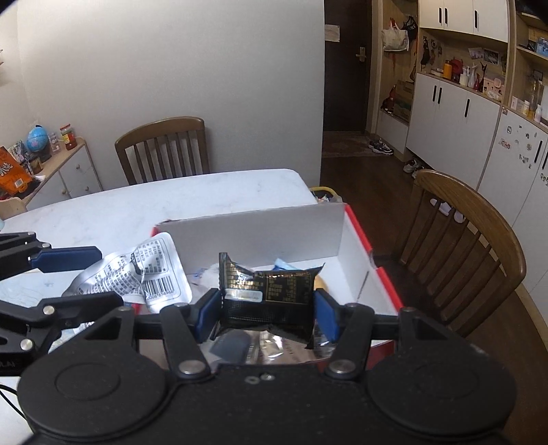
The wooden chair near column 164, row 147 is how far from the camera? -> ~46 inches
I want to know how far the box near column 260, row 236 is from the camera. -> ~15 inches
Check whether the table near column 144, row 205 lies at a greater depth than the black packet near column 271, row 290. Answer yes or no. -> Yes
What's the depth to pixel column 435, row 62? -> ~63 inches
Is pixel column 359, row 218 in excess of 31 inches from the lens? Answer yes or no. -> Yes
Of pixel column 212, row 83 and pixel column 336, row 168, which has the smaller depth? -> Pixel column 212, row 83
